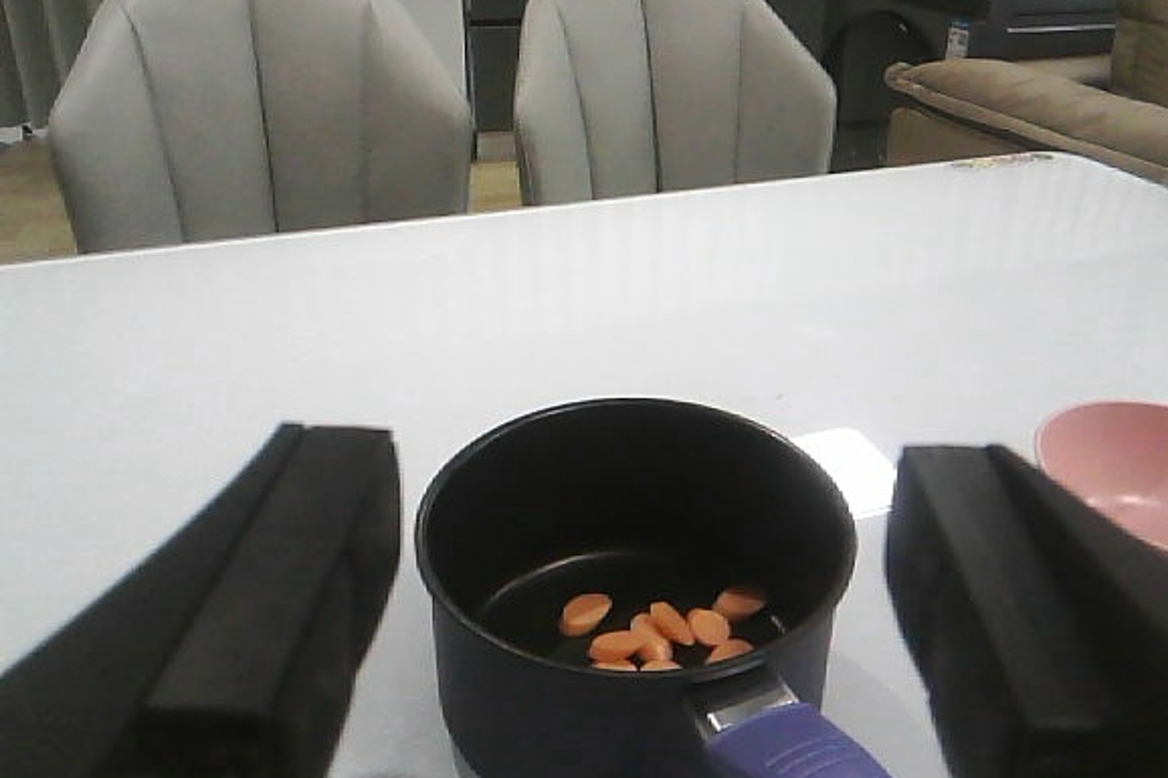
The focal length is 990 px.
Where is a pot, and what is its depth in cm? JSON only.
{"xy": [631, 500], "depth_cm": 47.2}
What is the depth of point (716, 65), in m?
1.37
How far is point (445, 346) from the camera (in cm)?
67.7
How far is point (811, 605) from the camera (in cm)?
40.6
